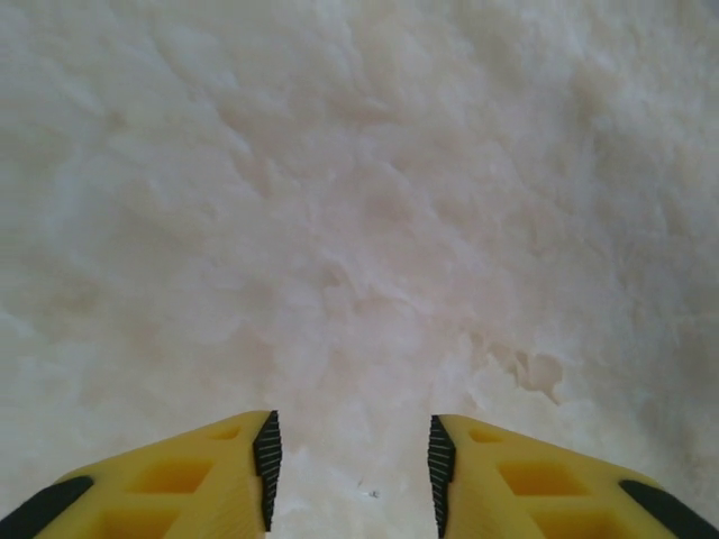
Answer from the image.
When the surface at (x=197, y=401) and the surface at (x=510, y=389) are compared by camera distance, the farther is the surface at (x=510, y=389).
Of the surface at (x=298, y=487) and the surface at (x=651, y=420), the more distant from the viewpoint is the surface at (x=651, y=420).
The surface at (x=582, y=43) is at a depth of 0.34 m.
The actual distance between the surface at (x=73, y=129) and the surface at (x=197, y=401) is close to 0.13 m.
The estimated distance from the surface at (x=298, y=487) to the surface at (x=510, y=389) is 0.14 m.
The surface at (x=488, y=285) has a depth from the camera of 0.27 m.
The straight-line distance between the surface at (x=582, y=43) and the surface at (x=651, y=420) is 0.29 m.
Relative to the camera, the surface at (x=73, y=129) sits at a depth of 0.19 m.
